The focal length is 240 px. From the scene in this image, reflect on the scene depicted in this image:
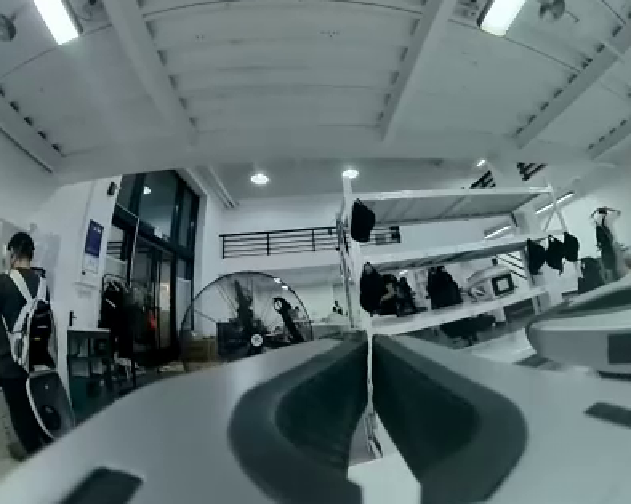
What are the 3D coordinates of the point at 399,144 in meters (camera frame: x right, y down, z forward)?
(0.850, -1.119, 2.247)

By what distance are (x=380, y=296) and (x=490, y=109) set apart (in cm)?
237.7

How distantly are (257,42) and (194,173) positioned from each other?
17.018ft

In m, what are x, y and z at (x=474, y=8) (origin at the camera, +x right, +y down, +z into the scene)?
(1.004, -1.660, 0.915)

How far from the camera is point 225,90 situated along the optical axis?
67.85 inches

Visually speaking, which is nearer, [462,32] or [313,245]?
[462,32]

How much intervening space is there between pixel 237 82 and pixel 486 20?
1.81 metres

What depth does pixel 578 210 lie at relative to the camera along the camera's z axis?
10.825 feet

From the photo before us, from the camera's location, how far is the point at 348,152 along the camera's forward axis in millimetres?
2272

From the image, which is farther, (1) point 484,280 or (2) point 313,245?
(2) point 313,245

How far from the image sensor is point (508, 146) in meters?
2.27

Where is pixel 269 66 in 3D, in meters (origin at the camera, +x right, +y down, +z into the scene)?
(-0.403, -1.368, 1.530)

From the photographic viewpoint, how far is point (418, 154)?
2.33 m

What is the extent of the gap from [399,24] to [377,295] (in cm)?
179.7

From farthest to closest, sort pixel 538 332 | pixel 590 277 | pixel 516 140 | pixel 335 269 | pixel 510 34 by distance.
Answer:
pixel 335 269 → pixel 516 140 → pixel 590 277 → pixel 510 34 → pixel 538 332

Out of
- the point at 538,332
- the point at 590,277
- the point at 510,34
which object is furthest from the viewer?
the point at 590,277

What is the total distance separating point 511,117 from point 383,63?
180.9cm

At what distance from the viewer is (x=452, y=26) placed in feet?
3.58

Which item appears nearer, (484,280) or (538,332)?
(538,332)

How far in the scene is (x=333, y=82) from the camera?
168.9 centimetres

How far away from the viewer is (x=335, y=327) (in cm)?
264.3

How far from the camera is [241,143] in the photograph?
85.65 inches

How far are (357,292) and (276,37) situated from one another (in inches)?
69.00
